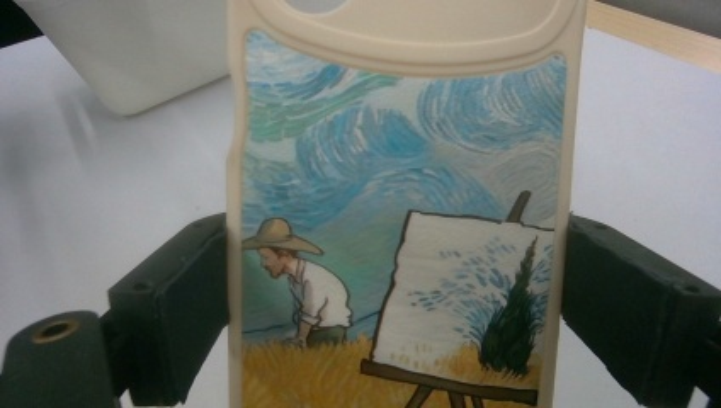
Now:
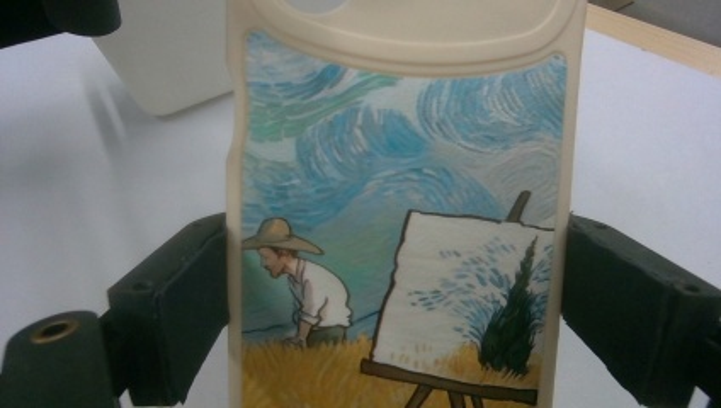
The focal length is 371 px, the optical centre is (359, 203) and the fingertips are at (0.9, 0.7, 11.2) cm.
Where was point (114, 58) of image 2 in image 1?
[78, 59]
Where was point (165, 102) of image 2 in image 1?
[132, 102]
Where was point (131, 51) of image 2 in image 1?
[95, 50]
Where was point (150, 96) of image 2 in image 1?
[116, 95]
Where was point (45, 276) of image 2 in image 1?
[25, 277]
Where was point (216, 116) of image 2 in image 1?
[184, 113]
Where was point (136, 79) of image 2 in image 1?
[101, 78]
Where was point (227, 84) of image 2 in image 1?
[197, 81]
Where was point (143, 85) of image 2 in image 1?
[109, 85]
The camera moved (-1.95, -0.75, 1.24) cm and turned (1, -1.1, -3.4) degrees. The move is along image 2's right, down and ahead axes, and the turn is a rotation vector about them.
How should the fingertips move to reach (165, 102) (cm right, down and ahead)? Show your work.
Same point in image 1: (132, 102)
Lens distortion: small
Corrected for the turn = (132, 102) rotated by (-1, 1.1, 3.4) degrees = (149, 97)
Shift in x = 149 - 165 = -16 px
Pixels from centre = 149 - 359 = -210 px
Depth = (focal length · move right - pixels from centre · move ahead) / shift = (371 · (-1.95) - (-210) · 1.24) / (-16) = (-723.45 - (-260.4)) / (-16) = -463.05 / (-16) = 28.9 cm
Right of the camera = (x - centre x) · depth / focal length = (165 - 359) · 28.9 / 371 = -15.1 cm
Down from the camera = (y - centre y) · depth / focal length = (102 - 203) · 28.9 / 371 = -7.9 cm
From the fingertips = (right, down, depth) - fingertips = (-15.1, -7.9, 28.9) - (0.9, 0.7, 11.2) = (-16.0, -8.6, 17.7) cm
If I closed now, would that point be between the fingertips? no
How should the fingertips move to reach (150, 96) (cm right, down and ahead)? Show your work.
Same point in image 1: (116, 95)
Lens distortion: small
Corrected for the turn = (116, 95) rotated by (-1, 1.1, 3.4) degrees = (134, 90)
Shift in x = 134 - 150 = -16 px
Pixels from centre = 134 - 359 = -225 px
Depth = (focal length · move right - pixels from centre · move ahead) / shift = (371 · (-1.95) - (-225) · 1.24) / (-16) = (-723.45 - (-279)) / (-16) = -444.45 / (-16) = 27.8 cm
Right of the camera ≈ -15.8 cm
Down from the camera ≈ -8.2 cm
From the fingertips = (right, down, depth) - fingertips = (-15.8, -8.2, 27.8) - (0.9, 0.7, 11.2) = (-16.7, -8.9, 16.6) cm
If I closed now, would that point be between the fingertips? no
